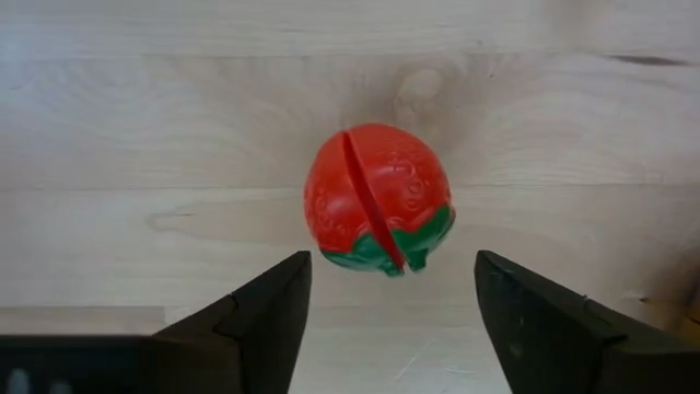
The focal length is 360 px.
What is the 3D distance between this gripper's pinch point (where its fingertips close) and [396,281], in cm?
2.7

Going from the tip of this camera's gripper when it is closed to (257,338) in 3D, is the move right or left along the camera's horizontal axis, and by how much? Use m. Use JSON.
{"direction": "left", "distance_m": 0.028}

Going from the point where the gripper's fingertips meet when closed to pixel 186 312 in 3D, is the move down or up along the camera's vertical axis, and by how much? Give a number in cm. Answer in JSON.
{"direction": "down", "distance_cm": 2.5}

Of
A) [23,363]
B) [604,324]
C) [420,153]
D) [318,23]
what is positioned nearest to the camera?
[23,363]

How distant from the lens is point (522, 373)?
7.4cm

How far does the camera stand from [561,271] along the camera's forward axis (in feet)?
0.432

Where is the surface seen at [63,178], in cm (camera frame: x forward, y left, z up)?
(12.8, 10.6, 0.8)

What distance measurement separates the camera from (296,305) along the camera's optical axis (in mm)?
93

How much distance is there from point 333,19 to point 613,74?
0.096m

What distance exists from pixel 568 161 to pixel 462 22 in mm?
61

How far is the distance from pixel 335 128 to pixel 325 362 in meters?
0.091

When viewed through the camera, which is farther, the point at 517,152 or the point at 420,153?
the point at 517,152

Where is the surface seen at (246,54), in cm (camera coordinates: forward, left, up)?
(11.9, 3.6, 4.9)

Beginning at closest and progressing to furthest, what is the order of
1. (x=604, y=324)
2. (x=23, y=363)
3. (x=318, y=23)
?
(x=23, y=363)
(x=604, y=324)
(x=318, y=23)

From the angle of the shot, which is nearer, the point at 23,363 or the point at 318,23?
the point at 23,363

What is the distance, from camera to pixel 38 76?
12.1cm

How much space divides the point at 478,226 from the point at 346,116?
0.203 ft

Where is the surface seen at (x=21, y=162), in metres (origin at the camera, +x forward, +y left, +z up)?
(0.127, 0.120, 0.014)

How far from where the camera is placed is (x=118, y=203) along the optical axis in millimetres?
130

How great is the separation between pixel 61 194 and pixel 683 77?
8.77 inches

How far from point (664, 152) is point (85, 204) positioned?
209 mm

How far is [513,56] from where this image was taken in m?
0.118

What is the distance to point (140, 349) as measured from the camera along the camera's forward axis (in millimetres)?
35

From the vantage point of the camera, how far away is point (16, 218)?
13.1 cm

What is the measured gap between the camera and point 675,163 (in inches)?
4.88

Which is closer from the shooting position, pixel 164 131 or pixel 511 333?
pixel 511 333

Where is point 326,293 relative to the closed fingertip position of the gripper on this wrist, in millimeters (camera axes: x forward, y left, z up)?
(25, 20, -16)
